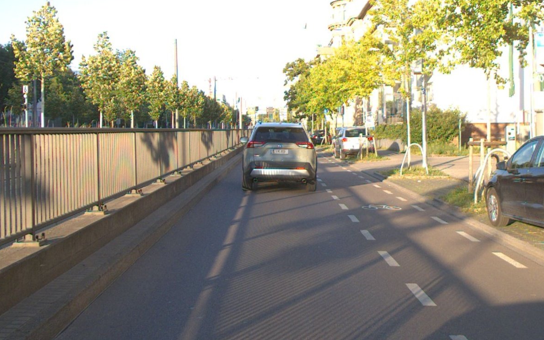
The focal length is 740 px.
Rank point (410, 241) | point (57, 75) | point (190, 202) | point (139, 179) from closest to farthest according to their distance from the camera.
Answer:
point (410, 241) < point (139, 179) < point (190, 202) < point (57, 75)

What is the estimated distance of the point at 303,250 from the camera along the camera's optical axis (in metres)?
9.55

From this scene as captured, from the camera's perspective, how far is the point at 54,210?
7.42 meters

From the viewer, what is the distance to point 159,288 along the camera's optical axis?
720 centimetres

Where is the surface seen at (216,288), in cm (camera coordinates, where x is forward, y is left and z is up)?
(720, 53, -107)

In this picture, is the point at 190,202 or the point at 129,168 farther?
the point at 190,202

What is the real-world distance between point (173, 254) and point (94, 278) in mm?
2290

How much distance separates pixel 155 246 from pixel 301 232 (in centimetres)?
239

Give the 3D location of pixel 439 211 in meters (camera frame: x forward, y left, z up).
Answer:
(14.29, -3.23, -0.75)

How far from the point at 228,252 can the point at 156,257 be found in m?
0.88

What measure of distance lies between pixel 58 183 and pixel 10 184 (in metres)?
1.34

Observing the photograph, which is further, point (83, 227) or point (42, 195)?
point (83, 227)

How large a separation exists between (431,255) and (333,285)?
2.28m

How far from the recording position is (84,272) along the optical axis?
23.7 feet

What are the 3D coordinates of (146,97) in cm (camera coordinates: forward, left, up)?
(4915, 828, 456)

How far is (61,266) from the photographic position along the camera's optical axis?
6.94 m

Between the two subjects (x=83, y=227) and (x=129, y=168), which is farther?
(x=129, y=168)

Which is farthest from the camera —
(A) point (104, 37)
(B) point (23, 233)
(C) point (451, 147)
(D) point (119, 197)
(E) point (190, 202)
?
(A) point (104, 37)

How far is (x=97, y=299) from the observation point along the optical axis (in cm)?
671

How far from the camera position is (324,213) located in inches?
530

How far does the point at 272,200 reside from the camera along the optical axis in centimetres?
1606

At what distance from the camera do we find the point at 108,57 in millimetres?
39831

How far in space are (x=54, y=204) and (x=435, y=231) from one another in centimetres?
621
